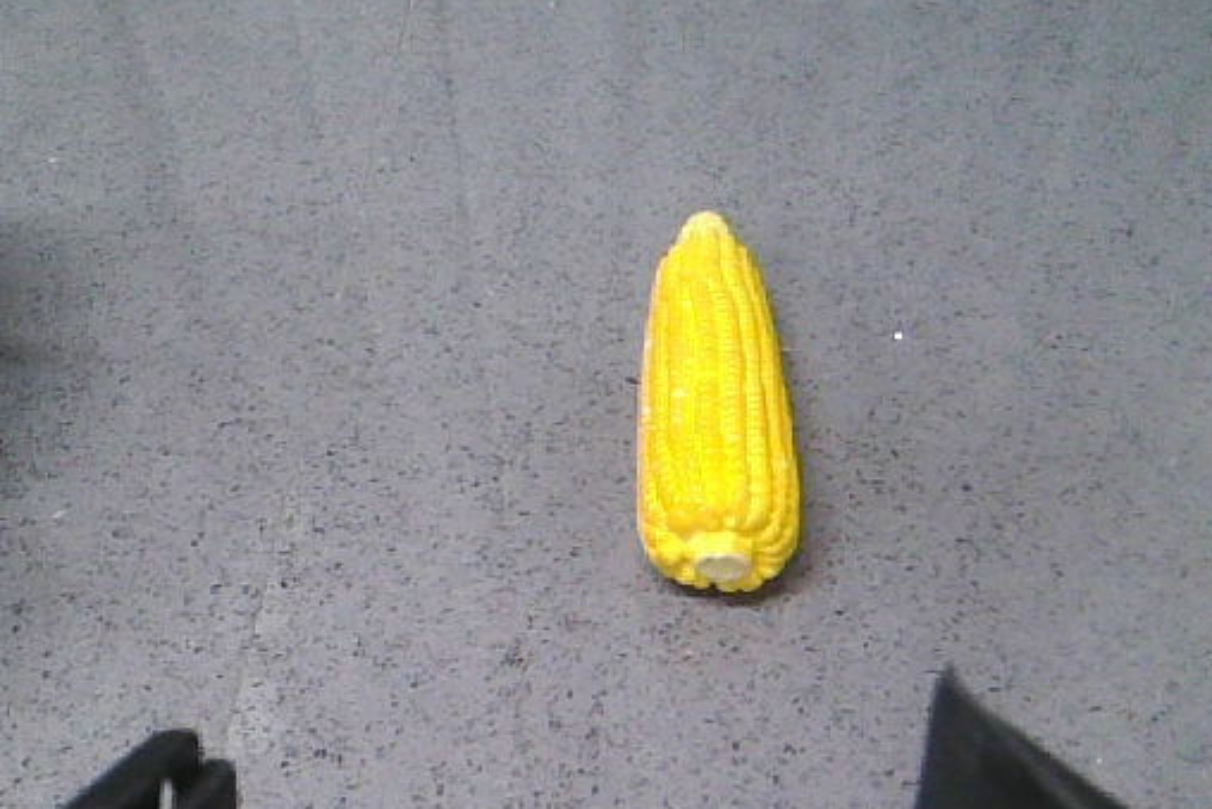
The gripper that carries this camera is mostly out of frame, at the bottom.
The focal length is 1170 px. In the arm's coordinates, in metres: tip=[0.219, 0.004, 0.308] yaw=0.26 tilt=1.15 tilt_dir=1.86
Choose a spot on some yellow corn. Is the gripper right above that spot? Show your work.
Yellow corn: at (719, 404)
Going straight down, the gripper lands: below the picture
Error right in the picture ≈ 0.041 m
Error up in the picture ≈ 0.224 m
Picture right, in the arm's axes = (cos(yaw), sin(yaw)) = (cos(0.26), sin(0.26)) = (0.966, 0.257)
Picture up, in the arm's axes = (-sin(yaw), cos(yaw)) = (-0.257, 0.966)
Move = error right · picture right + error up · picture up = 0.041 · (0.966, 0.257) + 0.224 · (-0.257, 0.966) = (-0.018, 0.227) m
New position = tip + move = (0.219, 0.004) + (-0.018, 0.227) = (0.201, 0.231) m
Distance to move = √((-0.018)² + 0.227²) = 0.228 m
Lined up (within 0.02 m)? 0.228 ≥ 0.02, so no
